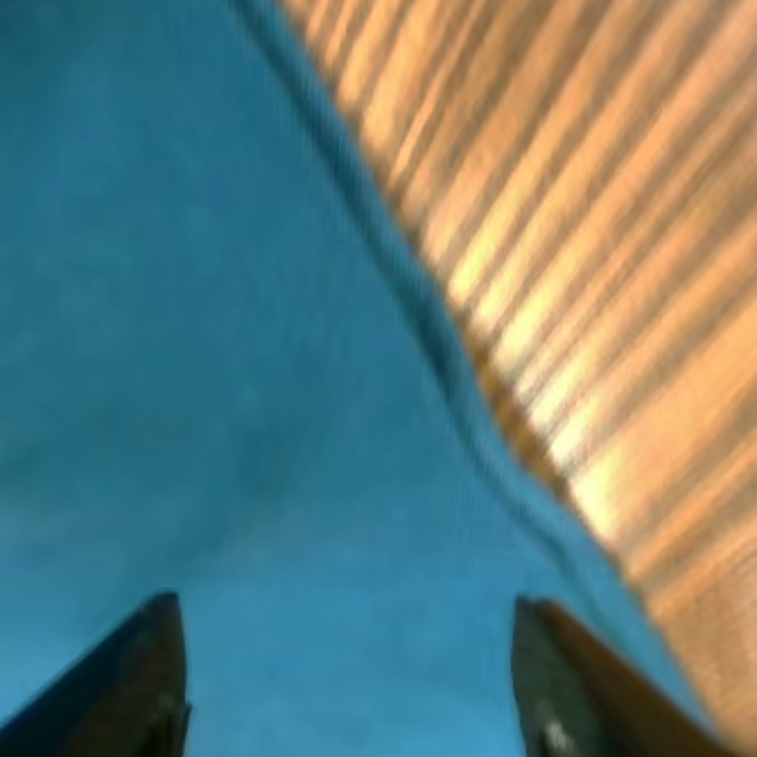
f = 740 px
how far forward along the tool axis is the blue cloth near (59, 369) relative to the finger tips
Something like 7 centimeters.
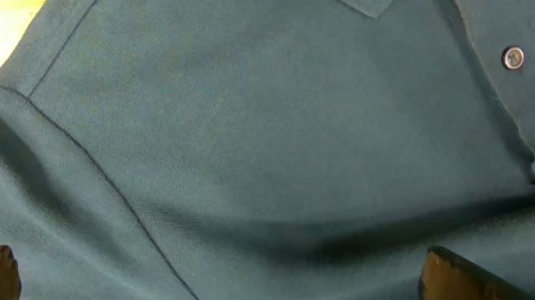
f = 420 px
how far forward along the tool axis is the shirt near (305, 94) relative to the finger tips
Something like 11 centimeters.
